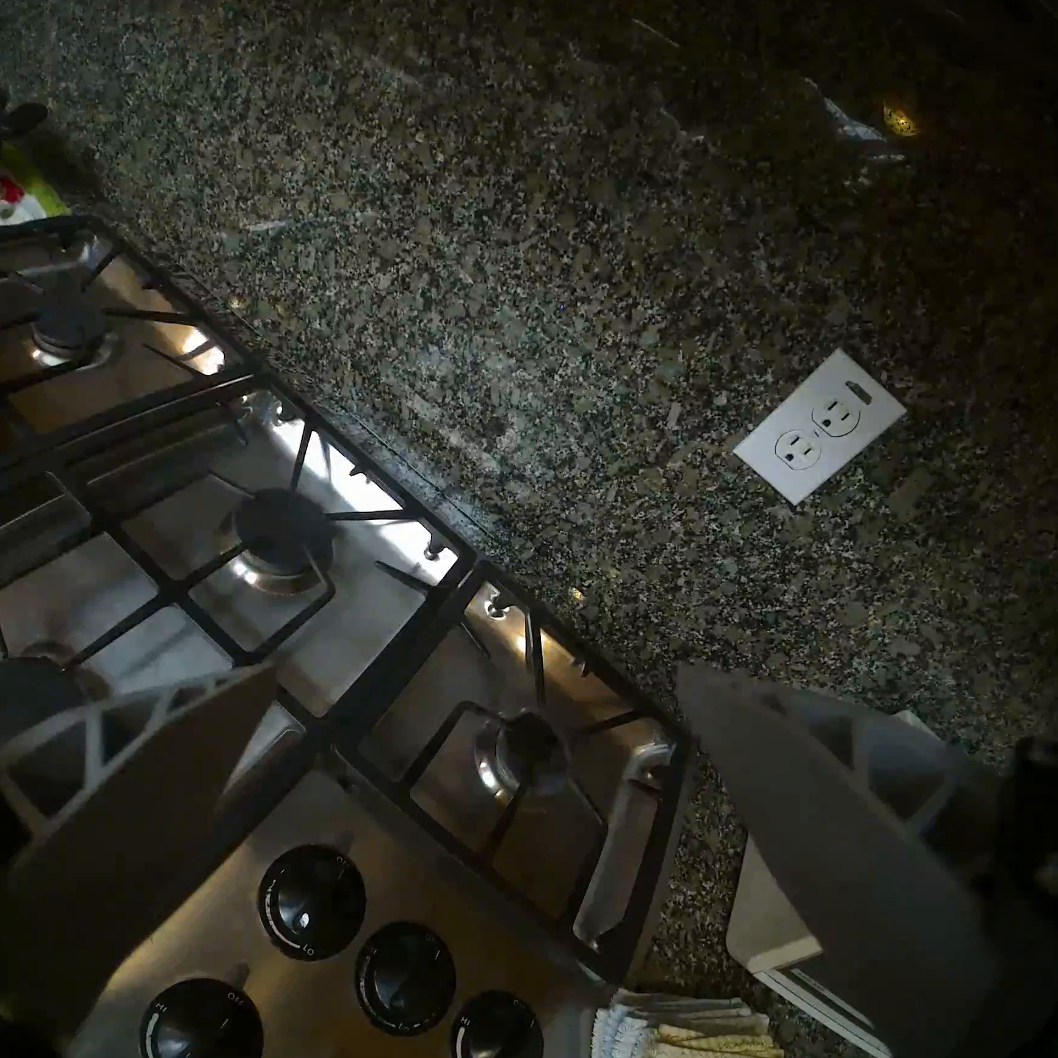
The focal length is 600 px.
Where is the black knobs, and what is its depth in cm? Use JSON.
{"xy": [314, 898], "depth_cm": 34.2}
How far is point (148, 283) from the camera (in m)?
0.612
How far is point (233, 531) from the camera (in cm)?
48.1
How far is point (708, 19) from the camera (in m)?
0.345
